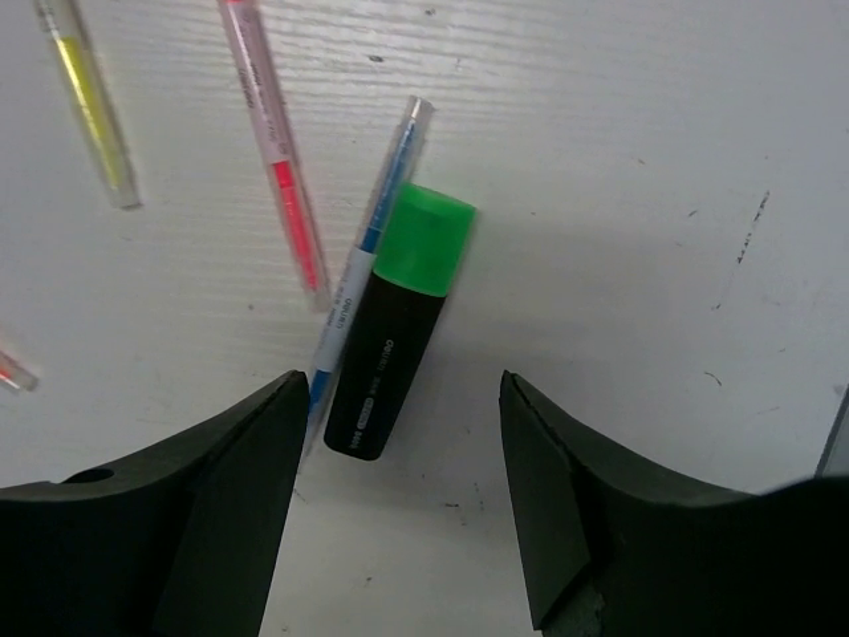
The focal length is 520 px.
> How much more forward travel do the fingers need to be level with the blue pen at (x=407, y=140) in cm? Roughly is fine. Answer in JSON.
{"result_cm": 8}
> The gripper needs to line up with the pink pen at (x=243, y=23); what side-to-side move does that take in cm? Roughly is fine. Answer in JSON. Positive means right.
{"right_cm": -5}
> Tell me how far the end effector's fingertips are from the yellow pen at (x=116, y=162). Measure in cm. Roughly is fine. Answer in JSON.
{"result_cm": 13}
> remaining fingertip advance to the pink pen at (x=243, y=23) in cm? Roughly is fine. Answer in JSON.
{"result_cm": 10}
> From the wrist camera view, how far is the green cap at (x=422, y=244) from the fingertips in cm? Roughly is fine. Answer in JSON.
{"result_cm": 5}
